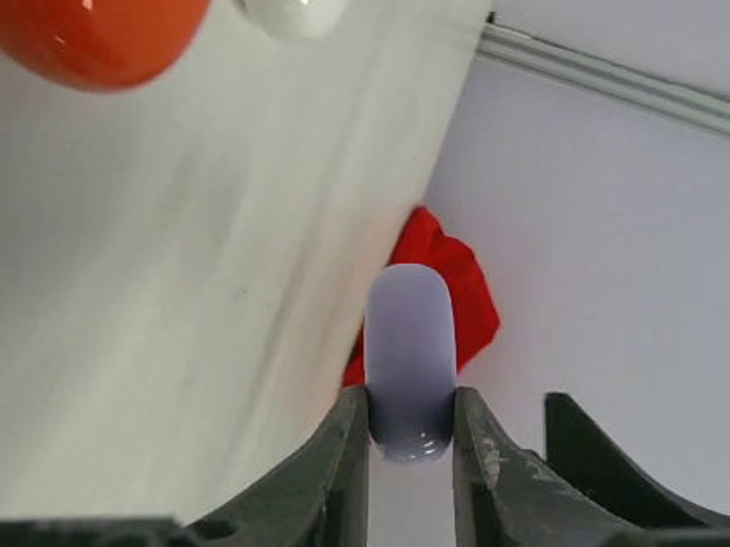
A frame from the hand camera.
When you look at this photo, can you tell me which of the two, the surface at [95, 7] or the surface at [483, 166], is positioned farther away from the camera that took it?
Between the surface at [95, 7] and the surface at [483, 166], the greater distance from the camera belongs to the surface at [483, 166].
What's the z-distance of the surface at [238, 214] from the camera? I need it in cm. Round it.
The camera's distance to the surface at [238, 214] comes out to 21 cm.
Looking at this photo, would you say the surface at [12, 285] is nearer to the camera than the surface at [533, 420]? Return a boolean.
True
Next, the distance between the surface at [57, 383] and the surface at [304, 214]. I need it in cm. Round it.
The straight-line distance between the surface at [57, 383] and the surface at [304, 214] is 16 cm.
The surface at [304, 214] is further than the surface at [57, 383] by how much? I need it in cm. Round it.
Seen from the camera, the surface at [304, 214] lies further off than the surface at [57, 383] by about 15 cm.
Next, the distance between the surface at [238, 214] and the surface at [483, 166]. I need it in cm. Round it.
From the surface at [238, 214] to the surface at [483, 166] it is 63 cm.
